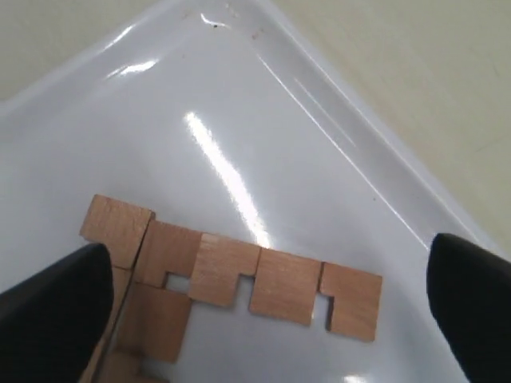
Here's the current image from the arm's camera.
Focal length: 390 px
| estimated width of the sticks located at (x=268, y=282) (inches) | 1.0 |
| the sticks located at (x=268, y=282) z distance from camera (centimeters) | 16.0 |
